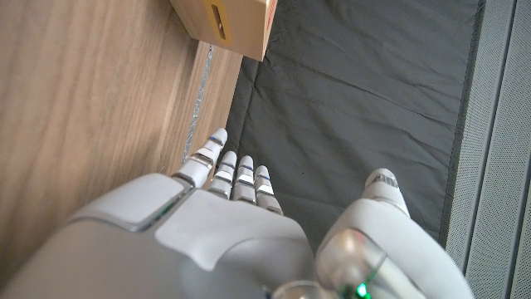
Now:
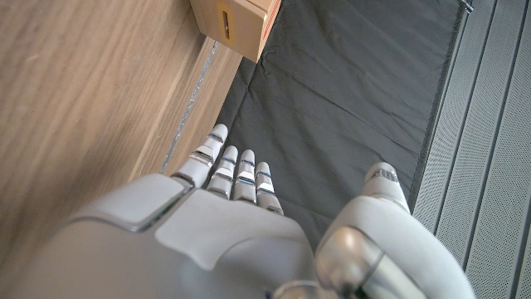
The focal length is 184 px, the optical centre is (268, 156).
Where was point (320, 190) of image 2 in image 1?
[346, 182]
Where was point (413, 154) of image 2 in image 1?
[448, 126]
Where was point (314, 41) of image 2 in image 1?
[320, 18]
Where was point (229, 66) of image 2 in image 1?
[231, 66]
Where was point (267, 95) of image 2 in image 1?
[276, 89]
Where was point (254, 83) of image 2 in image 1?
[260, 79]
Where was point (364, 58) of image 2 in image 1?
[379, 27]
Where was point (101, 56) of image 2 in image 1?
[56, 101]
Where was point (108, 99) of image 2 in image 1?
[83, 150]
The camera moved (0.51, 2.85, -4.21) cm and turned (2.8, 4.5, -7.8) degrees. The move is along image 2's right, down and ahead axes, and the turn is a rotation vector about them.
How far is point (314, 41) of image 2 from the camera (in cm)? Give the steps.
In image 1: (320, 18)
Lens distortion: small, but non-square pixels can throw off triangulation
Estimated depth ≈ 72.5 cm
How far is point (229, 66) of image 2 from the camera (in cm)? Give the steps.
In image 1: (231, 66)
Lens distortion: small, but non-square pixels can throw off triangulation
Estimated depth ≈ 46.8 cm
